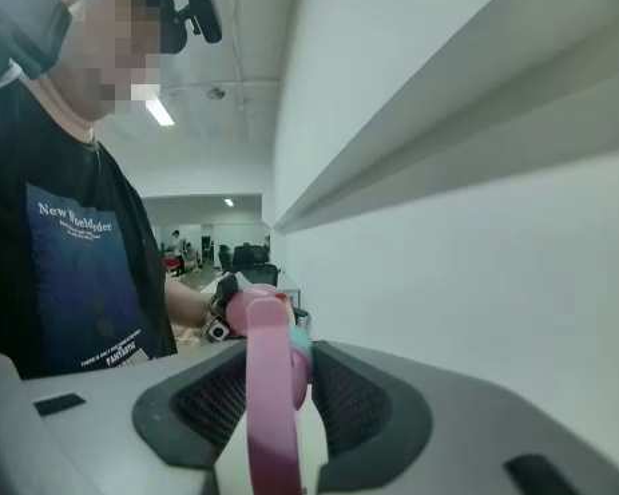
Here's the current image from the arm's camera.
Between the point at (349, 86) and the point at (167, 96), the greater distance from the camera belongs to the point at (167, 96).
For the point at (155, 174) versus the point at (256, 107), closer to the camera is the point at (256, 107).
Between the point at (256, 107) and the point at (167, 96), the distance is 117.6 cm.
Between the point at (419, 345) and the point at (241, 293), the one more in the foreground is the point at (241, 293).
From the lens, the point at (338, 102) is about 52.0 cm away.
